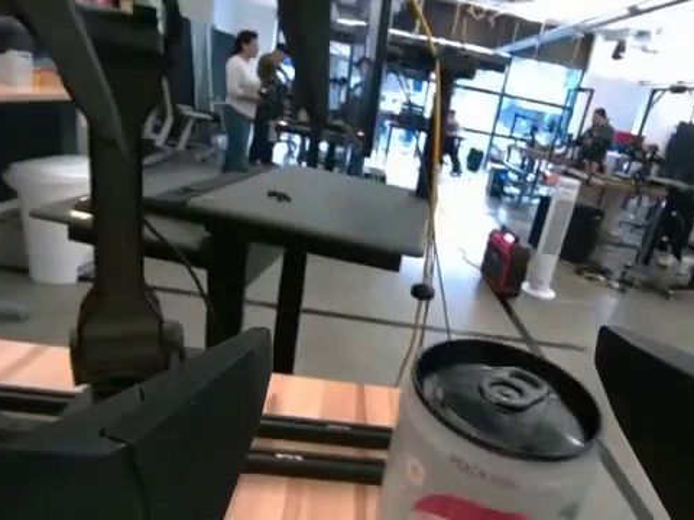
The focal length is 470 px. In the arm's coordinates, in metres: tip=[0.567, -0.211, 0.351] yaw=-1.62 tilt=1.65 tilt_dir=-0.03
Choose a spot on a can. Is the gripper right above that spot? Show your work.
Can: at (493, 457)
Where the gripper would land: (418, 423)
Offset right in the picture ≈ 0.017 m
Offset up in the picture ≈ -0.009 m
Picture right, in the arm's axes = (cos(yaw), sin(yaw)) = (cos(-1.62), sin(-1.62)) = (-0.049, -0.999)
Picture up, in the arm's axes = (-sin(yaw), cos(yaw)) = (0.999, -0.049)
Move = offset right × picture right + offset up × picture up = 0.017 × (-0.049, -0.999) + (-0.009) × (0.999, -0.049) = (-0.010, -0.017) m
Target = tip + move = (0.567, -0.211) + (-0.010, -0.017) = (0.557, -0.228) m
Distance to move = √((-0.010)² + (-0.017)²) = 0.01972 m
Lined up (within 0.02 m)? 0.01972 < 0.02, so yes
